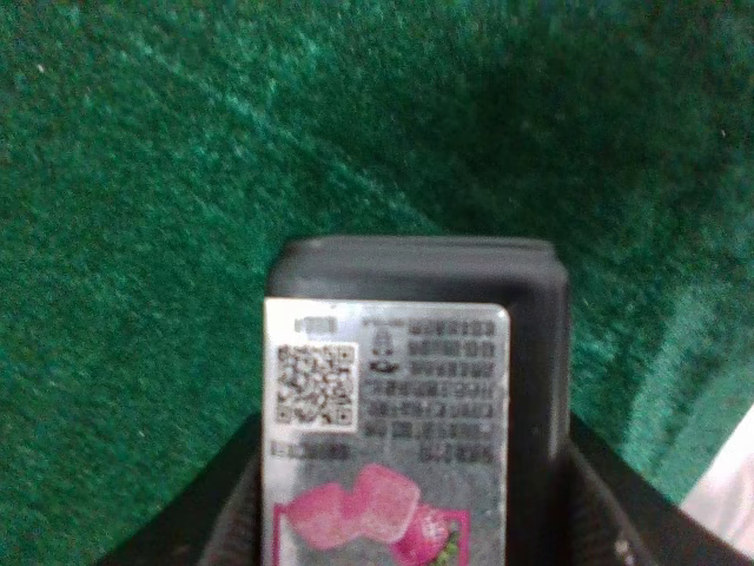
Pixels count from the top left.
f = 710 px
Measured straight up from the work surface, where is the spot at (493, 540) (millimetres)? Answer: 138
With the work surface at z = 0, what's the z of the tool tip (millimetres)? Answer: 103
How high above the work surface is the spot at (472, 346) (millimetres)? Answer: 134
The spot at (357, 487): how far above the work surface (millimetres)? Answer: 134
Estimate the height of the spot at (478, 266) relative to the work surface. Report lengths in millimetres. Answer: 131
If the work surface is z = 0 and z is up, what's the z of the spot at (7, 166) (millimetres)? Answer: 0
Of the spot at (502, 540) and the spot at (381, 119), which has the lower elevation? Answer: spot at (381, 119)
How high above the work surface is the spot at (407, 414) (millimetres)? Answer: 134
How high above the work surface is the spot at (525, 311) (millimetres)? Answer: 134
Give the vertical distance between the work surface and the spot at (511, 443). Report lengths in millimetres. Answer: 135
